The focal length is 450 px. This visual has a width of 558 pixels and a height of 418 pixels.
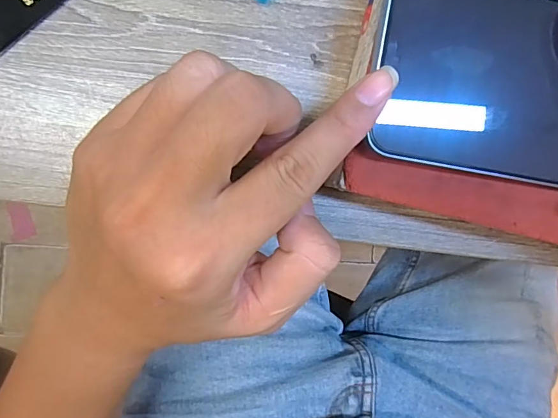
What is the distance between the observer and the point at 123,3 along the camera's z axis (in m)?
0.21

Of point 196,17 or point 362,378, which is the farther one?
point 362,378

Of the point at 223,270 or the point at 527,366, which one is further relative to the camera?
the point at 527,366

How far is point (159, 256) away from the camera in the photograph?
14.5 centimetres

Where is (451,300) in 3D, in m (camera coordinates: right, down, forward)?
(0.162, 0.085, 0.430)

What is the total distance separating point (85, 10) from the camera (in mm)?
208

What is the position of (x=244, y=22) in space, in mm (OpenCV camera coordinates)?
(-17, -94, 217)

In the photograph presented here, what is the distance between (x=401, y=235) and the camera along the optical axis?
0.24 meters

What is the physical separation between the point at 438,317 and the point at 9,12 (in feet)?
1.33

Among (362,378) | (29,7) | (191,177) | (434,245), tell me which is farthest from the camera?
(362,378)

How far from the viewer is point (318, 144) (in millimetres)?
162

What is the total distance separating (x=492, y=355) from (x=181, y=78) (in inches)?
15.07

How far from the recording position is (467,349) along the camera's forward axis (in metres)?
0.41

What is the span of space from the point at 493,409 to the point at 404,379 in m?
0.08

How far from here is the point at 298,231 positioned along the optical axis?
6.81 inches

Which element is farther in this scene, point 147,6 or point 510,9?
point 147,6

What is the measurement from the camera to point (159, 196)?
0.472 ft

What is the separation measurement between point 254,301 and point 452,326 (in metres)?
0.30

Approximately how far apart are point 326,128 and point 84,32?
5.21 inches

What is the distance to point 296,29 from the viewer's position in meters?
0.22

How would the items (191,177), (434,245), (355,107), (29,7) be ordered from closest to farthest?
1. (191,177)
2. (355,107)
3. (29,7)
4. (434,245)

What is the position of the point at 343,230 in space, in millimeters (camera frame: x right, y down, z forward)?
(33, 10, 234)

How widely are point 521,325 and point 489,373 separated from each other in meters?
0.05
